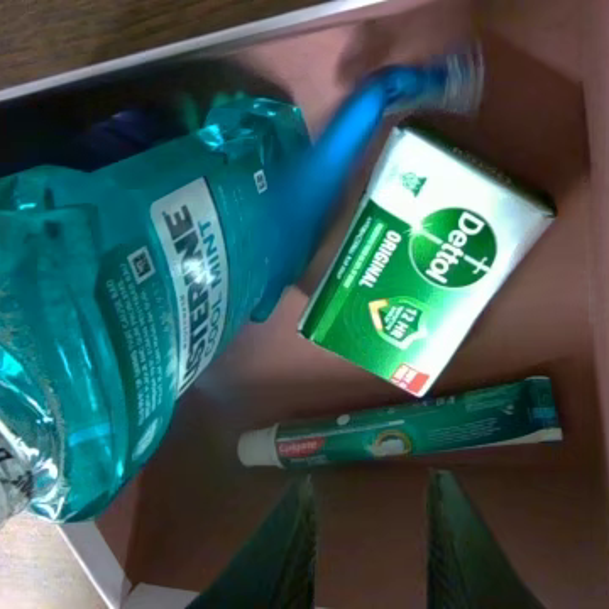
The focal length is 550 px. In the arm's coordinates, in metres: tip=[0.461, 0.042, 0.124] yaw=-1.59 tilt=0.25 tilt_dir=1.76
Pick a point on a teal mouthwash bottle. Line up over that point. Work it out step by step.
Teal mouthwash bottle: pixel (93, 278)
Where the gripper would land: (434, 272)
Gap right in the image ≈ -0.054 m
Gap up in the image ≈ 0.032 m
Image right, in the arm's axes = (cos(yaw), sin(yaw)) = (cos(-1.59), sin(-1.59)) = (-0.019, -1.000)
Image up, in the arm's axes = (-sin(yaw), cos(yaw)) = (1.000, -0.019)
Move = gap right * image right + gap up * image up = -0.054 * (-0.019, -1.000) + 0.032 * (1.000, -0.019) = (0.033, 0.053) m
Target = tip + move = (0.461, 0.042) + (0.033, 0.053) = (0.494, 0.095) m
Distance to move = sqrt(0.033^2 + 0.053^2) = 0.062 m
Lined up already (within 0.02 m)? 0.062 >= 0.02, so no
